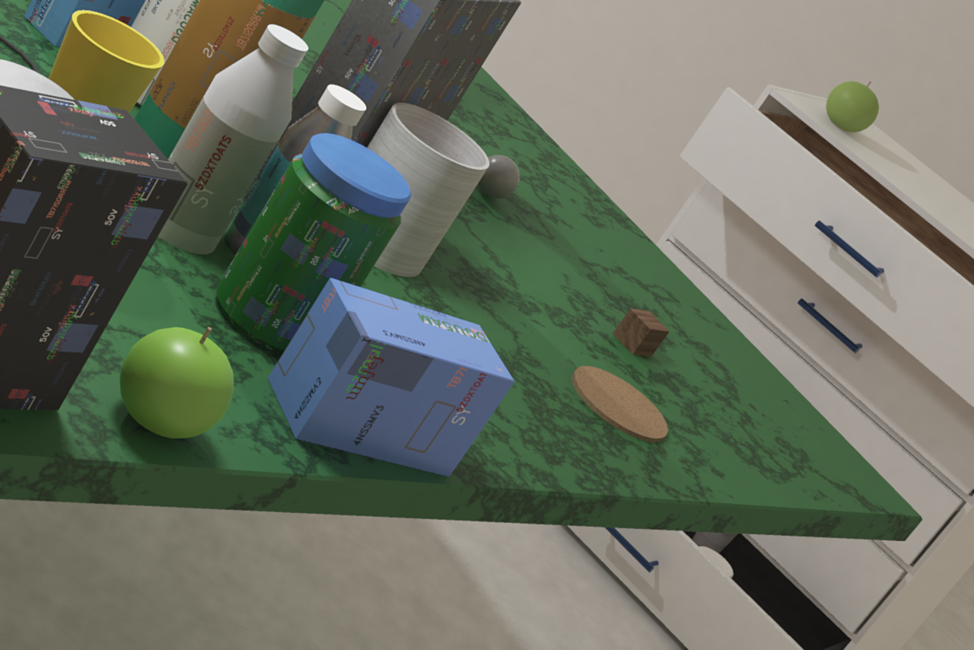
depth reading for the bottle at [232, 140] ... 45.5 in
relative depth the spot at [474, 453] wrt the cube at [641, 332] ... -12.5 in
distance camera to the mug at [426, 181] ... 52.1 in
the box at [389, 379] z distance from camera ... 41.8 in
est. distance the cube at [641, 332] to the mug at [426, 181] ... 10.8 in
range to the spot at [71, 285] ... 35.0 in
